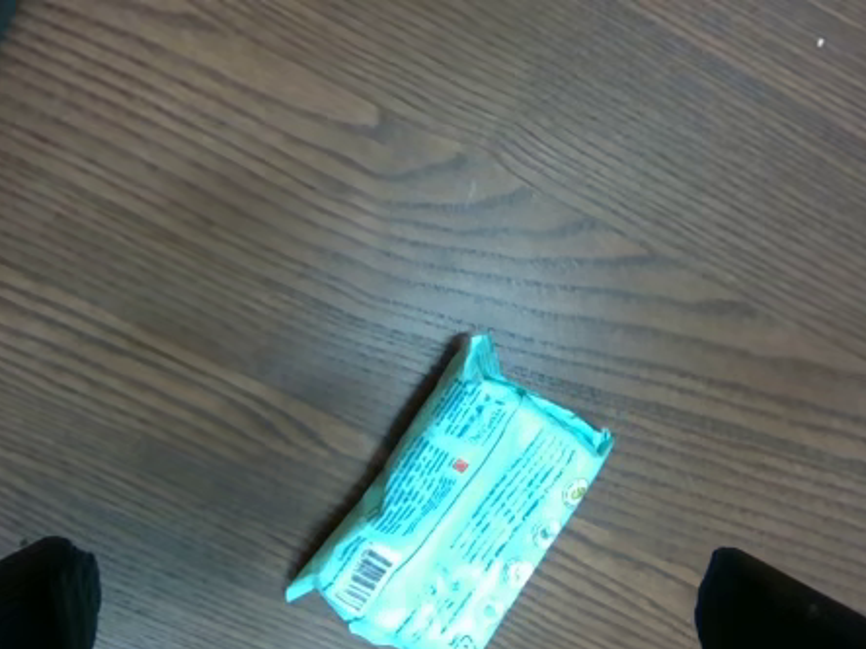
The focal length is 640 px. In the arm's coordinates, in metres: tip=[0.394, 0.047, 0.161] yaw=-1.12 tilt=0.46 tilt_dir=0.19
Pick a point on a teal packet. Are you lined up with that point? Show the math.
Teal packet: at (422, 566)
Going straight down, the gripper lands at: (337, 430)
Gap right in the image ≈ 0.032 m
Gap up in the image ≈ -0.050 m
Image right, in the arm's axes = (cos(yaw), sin(yaw)) = (cos(-1.12), sin(-1.12)) = (0.436, -0.900)
Image up, in the arm's axes = (-sin(yaw), cos(yaw)) = (0.900, 0.436)
Move = gap right × image right + gap up × image up = 0.032 × (0.436, -0.900) + (-0.050) × (0.900, 0.436) = (-0.031, -0.051) m
New position = tip + move = (0.394, 0.047) + (-0.031, -0.051) = (0.363, -0.004) m
Distance to move = √((-0.031)² + (-0.051)²) = 0.060 m
Lined up (within 0.02 m)? 0.060 ≥ 0.02, so no
